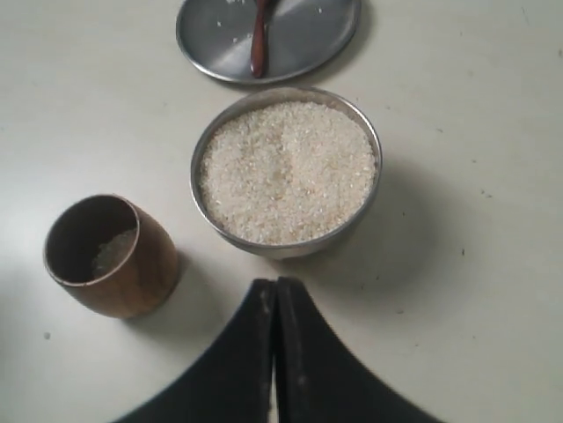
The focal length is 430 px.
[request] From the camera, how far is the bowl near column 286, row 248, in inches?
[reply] It's roughly 11 inches from the lens.
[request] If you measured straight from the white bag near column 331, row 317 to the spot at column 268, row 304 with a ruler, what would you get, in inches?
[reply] No white bag in view, so I can't say.
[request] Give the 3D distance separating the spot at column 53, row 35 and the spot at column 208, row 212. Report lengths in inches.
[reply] 15 inches or so.
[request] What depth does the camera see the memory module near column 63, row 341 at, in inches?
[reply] This image doesn't seem to have a memory module in it.
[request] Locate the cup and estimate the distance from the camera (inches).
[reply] column 114, row 250, 13 inches
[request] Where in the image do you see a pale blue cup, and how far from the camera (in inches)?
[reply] This image doesn't seem to have a pale blue cup in it.
